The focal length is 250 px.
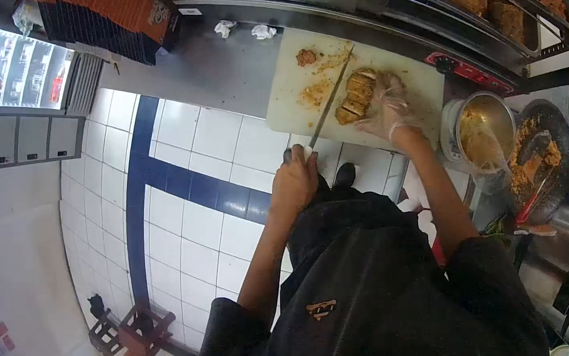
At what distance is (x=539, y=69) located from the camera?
280mm

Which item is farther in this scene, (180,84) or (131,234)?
(131,234)

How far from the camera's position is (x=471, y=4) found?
0.243 m

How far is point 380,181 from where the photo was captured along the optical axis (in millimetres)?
1288

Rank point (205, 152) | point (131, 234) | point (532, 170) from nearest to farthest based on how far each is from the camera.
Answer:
point (532, 170) < point (205, 152) < point (131, 234)

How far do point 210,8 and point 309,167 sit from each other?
49.8cm

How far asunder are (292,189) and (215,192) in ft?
3.716

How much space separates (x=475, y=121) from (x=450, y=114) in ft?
0.207

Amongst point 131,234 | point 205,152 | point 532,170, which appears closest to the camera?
point 532,170

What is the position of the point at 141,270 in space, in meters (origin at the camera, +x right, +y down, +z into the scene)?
(-1.227, 0.779, 1.724)

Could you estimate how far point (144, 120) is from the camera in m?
1.490

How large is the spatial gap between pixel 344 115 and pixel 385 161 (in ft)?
3.258

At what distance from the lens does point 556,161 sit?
0.363m

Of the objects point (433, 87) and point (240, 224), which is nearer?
point (433, 87)

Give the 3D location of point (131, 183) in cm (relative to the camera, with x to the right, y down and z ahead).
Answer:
(-113.0, 5.9, 156.2)

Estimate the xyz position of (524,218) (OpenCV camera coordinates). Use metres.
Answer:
(0.565, 0.114, 0.375)

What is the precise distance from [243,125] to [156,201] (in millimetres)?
802

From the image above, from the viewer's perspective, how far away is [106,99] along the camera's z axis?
1.479 meters

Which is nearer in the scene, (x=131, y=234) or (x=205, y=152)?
(x=205, y=152)

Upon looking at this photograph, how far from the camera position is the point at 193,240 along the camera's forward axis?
1557 millimetres

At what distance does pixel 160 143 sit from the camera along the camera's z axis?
4.896 ft

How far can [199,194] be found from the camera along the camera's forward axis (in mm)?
1499

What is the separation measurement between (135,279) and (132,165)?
3.343ft
